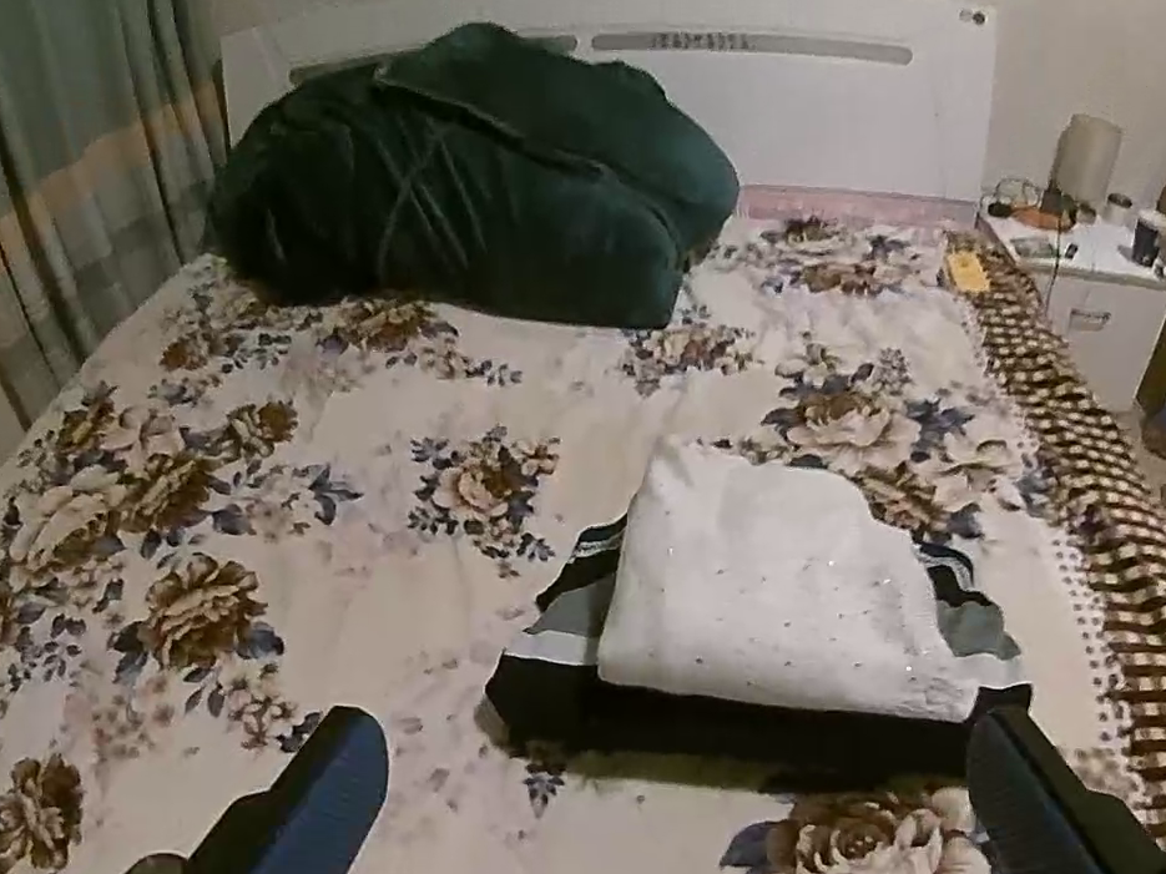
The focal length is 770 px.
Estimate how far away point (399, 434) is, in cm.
89.3
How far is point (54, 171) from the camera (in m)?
1.00
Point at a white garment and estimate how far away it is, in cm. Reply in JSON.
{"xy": [761, 585], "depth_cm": 54.9}
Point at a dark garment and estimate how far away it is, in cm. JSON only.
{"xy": [553, 697], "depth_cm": 56.8}
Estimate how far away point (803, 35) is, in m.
1.35
